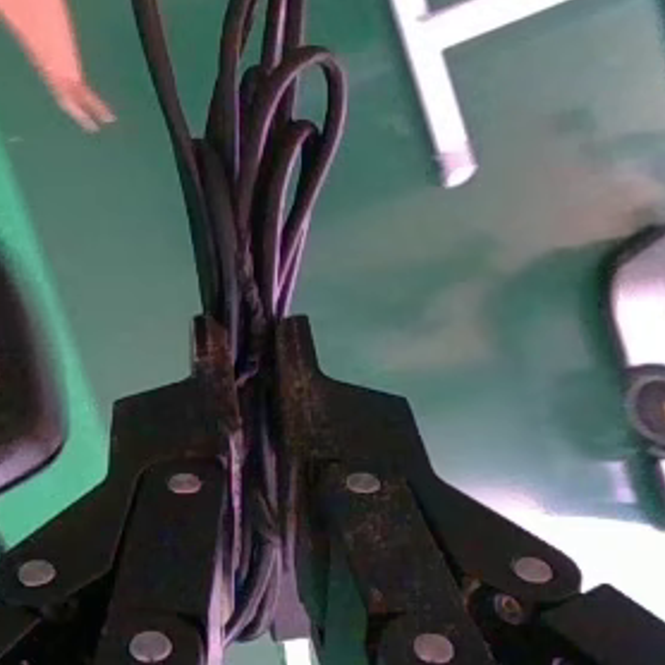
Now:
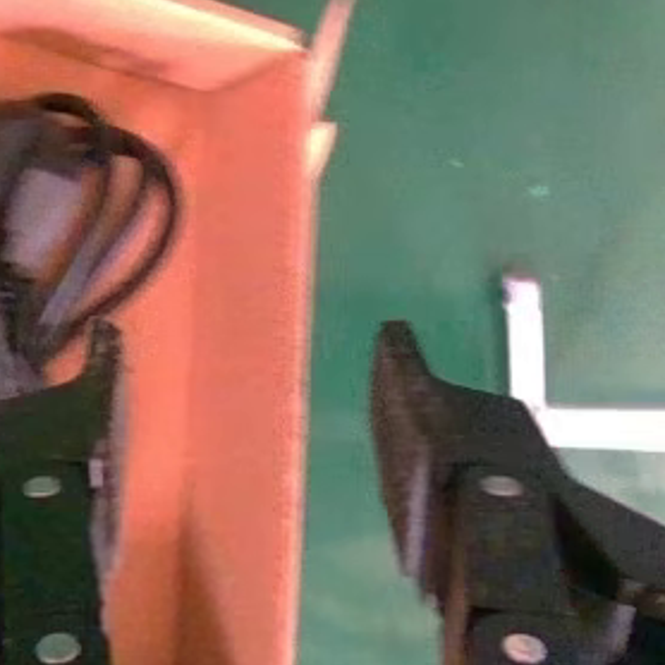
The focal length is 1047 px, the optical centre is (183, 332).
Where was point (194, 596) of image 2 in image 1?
out of view
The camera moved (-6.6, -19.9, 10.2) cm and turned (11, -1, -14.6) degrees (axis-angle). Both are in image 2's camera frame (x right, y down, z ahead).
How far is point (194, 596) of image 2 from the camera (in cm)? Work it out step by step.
Match in image 1: out of view, so can't triangulate
Depth by eye ≈ 33.9 cm
